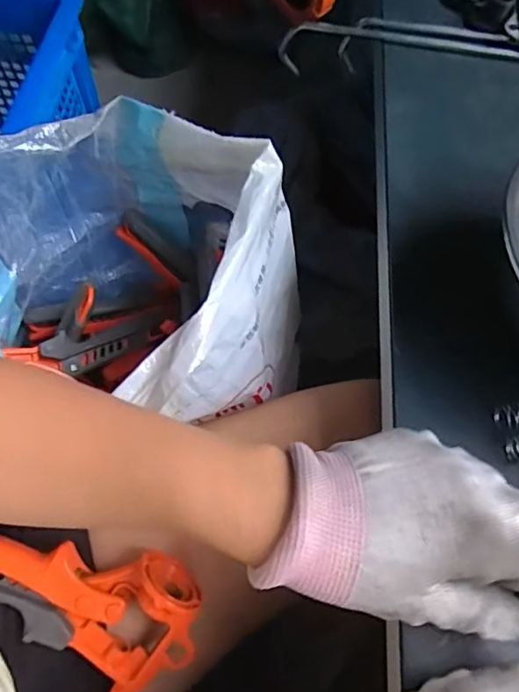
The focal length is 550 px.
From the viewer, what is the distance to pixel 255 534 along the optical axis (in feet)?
0.769

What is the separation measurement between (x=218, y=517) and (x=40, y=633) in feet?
0.585

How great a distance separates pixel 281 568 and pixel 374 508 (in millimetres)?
44

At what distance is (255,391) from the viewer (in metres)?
0.409

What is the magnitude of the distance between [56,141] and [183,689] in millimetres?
400

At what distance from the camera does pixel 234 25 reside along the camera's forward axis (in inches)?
50.34

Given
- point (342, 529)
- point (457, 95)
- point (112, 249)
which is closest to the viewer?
point (342, 529)

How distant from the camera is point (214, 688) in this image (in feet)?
1.283

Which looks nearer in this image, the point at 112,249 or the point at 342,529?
the point at 342,529

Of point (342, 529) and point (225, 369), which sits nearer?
point (342, 529)

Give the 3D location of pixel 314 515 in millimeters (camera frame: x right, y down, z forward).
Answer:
(22, 67, 221)

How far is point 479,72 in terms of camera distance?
0.450 metres

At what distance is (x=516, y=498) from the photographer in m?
0.238

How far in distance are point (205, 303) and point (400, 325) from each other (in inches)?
5.32

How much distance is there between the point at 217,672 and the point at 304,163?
709 millimetres

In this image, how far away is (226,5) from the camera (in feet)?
4.074

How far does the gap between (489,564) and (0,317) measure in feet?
1.382

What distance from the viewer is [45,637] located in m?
0.335

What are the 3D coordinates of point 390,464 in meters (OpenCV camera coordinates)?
(0.056, 0.050, 0.239)

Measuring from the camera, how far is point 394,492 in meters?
0.227

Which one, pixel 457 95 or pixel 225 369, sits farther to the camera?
pixel 457 95

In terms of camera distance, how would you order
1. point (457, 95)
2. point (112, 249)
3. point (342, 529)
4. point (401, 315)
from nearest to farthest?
point (342, 529)
point (401, 315)
point (457, 95)
point (112, 249)

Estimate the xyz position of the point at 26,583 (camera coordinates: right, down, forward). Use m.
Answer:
(-0.141, 0.142, 0.338)
